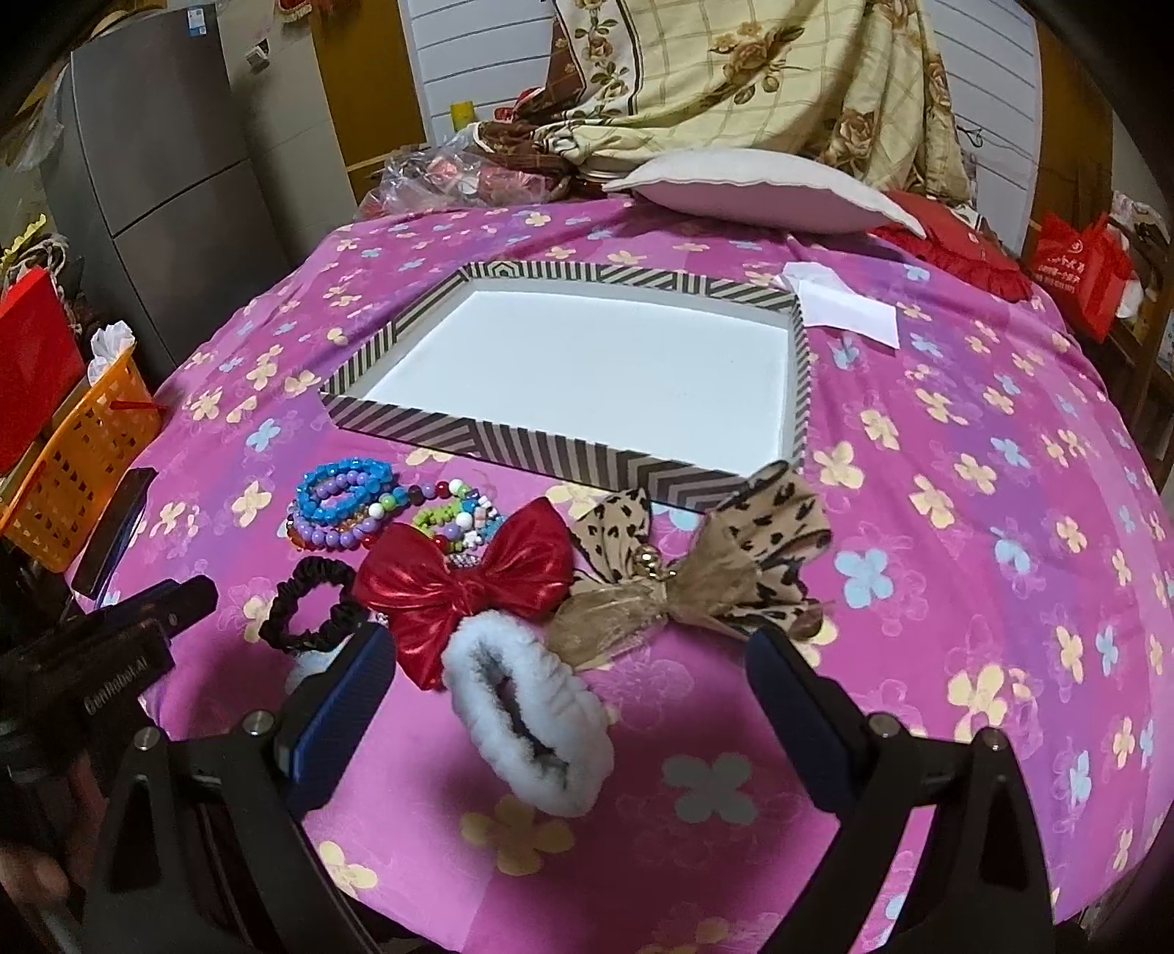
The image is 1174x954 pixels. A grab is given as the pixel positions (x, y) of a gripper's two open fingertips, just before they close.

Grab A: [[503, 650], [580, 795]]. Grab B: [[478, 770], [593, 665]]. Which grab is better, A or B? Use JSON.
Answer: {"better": "B", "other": "too_narrow"}

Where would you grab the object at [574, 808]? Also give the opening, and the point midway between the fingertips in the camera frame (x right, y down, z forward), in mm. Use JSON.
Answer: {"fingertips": [[473, 775], [601, 663]], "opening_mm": 70, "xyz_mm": [-11, 87, 164]}

